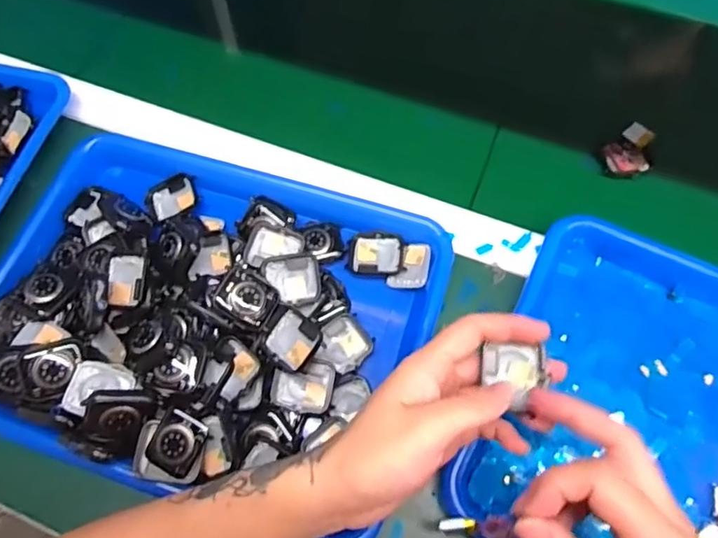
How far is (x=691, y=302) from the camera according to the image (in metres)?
0.420

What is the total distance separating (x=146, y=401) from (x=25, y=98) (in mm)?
329

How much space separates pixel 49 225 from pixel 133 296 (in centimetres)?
11.5

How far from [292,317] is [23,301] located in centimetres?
19.0

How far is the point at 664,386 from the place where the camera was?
1.318 ft

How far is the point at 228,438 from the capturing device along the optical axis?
37.5cm

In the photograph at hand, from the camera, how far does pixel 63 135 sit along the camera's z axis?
1.601 feet

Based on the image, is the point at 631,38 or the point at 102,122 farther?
the point at 631,38

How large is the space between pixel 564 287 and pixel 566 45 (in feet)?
2.495

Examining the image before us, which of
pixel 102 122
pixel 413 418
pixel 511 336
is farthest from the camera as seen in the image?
pixel 102 122

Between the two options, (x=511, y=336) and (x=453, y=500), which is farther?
(x=453, y=500)

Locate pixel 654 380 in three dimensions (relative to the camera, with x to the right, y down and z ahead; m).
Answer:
(0.214, 0.081, 0.402)

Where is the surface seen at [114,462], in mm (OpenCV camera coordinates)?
(-158, 125, 356)

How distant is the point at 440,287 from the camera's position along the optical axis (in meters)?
0.413

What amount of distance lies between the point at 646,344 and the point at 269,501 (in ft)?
0.973

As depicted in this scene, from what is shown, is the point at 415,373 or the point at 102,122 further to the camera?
the point at 102,122

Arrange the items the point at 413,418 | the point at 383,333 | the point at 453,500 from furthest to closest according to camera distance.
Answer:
the point at 383,333 > the point at 453,500 > the point at 413,418

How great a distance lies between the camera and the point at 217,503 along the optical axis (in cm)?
30.4

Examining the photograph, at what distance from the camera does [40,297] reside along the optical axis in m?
0.388

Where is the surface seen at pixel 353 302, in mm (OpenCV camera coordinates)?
(-5, 26, 425)

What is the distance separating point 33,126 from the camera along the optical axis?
18.63 inches

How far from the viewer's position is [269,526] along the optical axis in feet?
0.963

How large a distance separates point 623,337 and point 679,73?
2.467 ft
